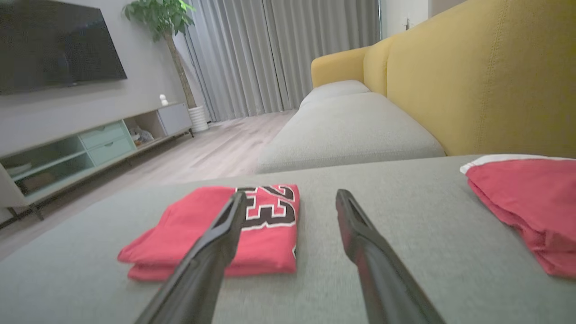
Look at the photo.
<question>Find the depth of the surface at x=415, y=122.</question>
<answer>71.5 centimetres</answer>
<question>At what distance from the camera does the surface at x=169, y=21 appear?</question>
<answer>274.5 centimetres</answer>
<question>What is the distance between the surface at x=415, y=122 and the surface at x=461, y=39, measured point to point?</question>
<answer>25.9 centimetres</answer>
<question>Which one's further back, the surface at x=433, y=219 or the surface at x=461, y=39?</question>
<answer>The surface at x=461, y=39</answer>
